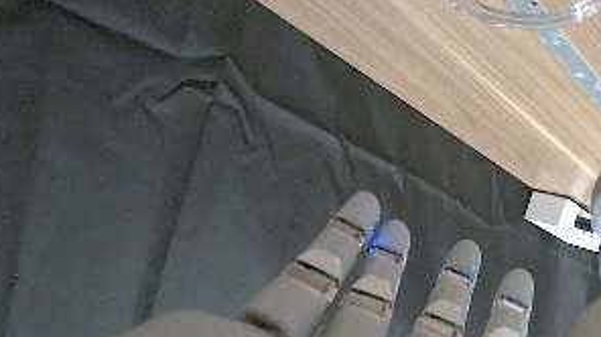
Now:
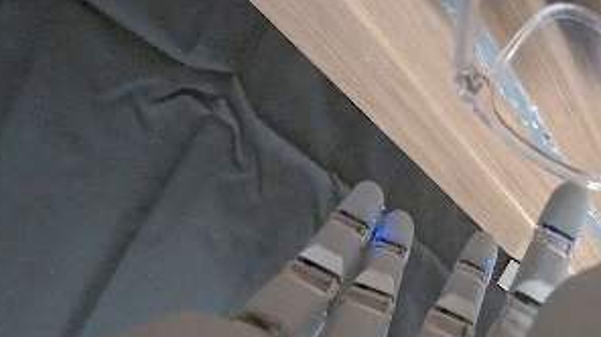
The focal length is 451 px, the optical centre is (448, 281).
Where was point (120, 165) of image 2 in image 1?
[144, 167]
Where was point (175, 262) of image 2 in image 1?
[214, 252]
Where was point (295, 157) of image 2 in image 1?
[301, 127]
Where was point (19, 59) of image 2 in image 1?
[33, 85]
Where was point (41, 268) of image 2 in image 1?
[98, 280]
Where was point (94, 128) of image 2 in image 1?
[113, 137]
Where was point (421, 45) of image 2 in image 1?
out of view
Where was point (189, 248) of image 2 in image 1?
[223, 236]
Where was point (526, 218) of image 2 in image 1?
[537, 127]
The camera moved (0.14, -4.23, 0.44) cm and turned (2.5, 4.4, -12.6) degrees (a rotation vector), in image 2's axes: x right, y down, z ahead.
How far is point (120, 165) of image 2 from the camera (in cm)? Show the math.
Match in image 1: (144, 167)
Lens distortion: small, but non-square pixels can throw off triangulation
Estimated depth ≈ 35.2 cm
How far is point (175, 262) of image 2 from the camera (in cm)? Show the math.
Match in image 1: (214, 252)
Lens distortion: small
Without the rotation = (214, 252) rotated by (-2.5, -4.4, 12.6) degrees = (180, 215)
Parallax in y = 215 - 262 = -47 px
Pixels from centre = 215 - 281 = -66 px
Depth = (focal length × move down - pixels from centre × move ahead) / parallax = (451 × (-4.23) - (-66) × 0.44) / (-47) = (-1907.73 - (-29.04)) / (-47) = -1878.69 / (-47) = 40.0 cm
